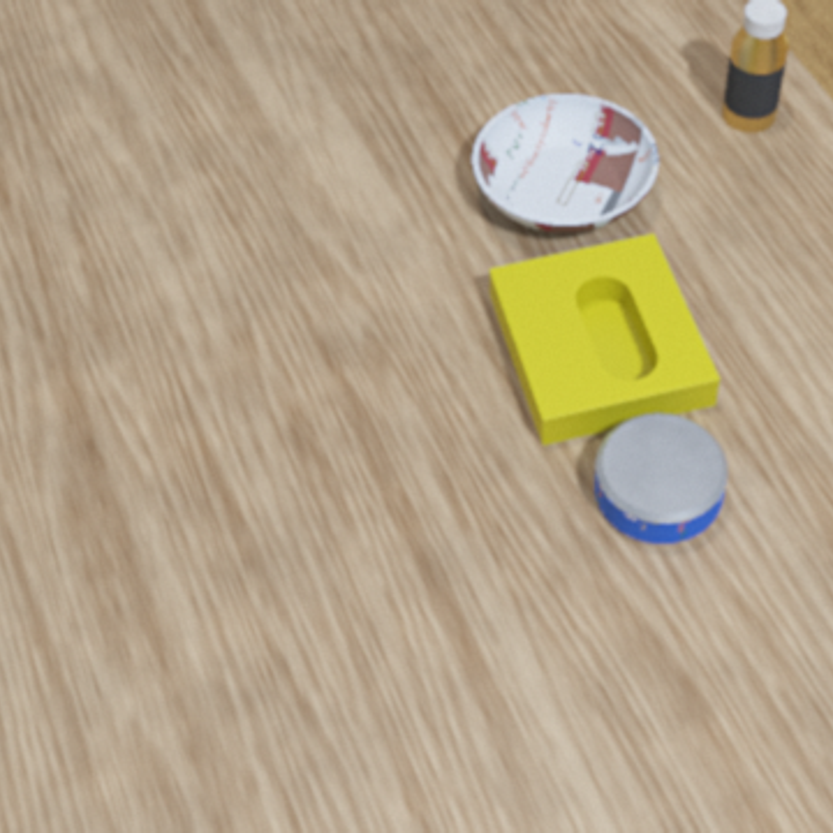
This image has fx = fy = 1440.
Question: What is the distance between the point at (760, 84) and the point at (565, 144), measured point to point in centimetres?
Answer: around 15.7 cm

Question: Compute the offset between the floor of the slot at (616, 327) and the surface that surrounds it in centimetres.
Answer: around 2.5 cm

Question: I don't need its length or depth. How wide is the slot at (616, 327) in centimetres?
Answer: around 4.1 cm

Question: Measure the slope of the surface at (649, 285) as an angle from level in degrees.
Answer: around 0 deg

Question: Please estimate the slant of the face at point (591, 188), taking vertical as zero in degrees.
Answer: around 90 deg

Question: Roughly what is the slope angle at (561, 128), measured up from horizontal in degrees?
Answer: around 45 deg

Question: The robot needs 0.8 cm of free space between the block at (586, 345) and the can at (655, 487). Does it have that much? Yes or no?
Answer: yes

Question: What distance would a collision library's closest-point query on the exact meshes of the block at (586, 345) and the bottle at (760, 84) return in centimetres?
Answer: around 15.9 cm

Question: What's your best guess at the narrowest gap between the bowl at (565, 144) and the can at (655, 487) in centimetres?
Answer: around 17.0 cm

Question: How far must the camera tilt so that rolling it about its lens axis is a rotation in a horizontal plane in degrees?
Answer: around 36 deg

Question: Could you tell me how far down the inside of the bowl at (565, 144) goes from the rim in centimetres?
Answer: around 3.1 cm

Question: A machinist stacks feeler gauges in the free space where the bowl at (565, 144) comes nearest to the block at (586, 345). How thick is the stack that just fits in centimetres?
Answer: around 1.7 cm

